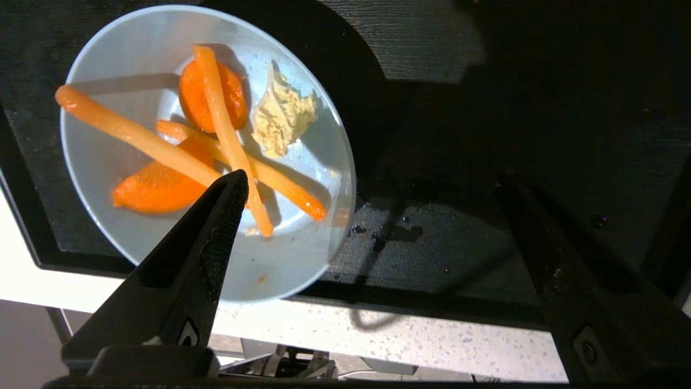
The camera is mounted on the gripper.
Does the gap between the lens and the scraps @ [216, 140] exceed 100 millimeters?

yep

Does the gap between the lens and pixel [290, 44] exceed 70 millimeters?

yep

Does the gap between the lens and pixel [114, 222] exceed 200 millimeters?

nope

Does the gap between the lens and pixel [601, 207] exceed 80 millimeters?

yep

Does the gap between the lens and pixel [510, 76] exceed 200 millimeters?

nope

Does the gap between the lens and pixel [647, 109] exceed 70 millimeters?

yep

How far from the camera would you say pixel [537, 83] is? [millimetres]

roughly 143 millimeters

